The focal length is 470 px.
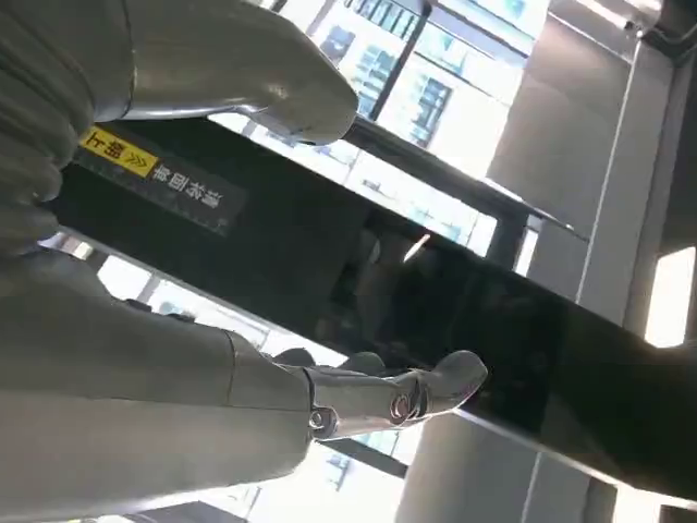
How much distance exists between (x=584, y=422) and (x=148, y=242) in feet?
1.43

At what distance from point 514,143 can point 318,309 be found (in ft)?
9.68

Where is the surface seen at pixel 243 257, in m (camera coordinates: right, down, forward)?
(-0.093, -0.003, 0.423)

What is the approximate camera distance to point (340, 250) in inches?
17.37

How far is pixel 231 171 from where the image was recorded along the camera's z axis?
43.8 centimetres

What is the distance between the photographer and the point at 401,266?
0.45 meters

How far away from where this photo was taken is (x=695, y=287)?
176.0cm

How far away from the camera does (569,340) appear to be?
0.46 m

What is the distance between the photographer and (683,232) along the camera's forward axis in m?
2.64

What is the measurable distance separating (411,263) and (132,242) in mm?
249

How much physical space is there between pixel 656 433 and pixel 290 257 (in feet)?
1.29

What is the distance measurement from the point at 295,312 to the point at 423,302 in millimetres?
120

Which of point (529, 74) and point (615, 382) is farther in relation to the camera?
point (529, 74)

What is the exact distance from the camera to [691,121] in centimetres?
286.4

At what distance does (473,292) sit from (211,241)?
9.82 inches

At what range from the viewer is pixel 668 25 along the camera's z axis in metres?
3.12

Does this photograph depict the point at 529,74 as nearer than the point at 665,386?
No

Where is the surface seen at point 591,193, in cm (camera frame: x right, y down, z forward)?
(157.8, -44.2, 298.7)

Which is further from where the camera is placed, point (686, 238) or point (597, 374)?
point (686, 238)

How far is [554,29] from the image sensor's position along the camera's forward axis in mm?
3318

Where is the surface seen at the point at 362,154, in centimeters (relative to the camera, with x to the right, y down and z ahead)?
(9.1, -69.9, 308.0)
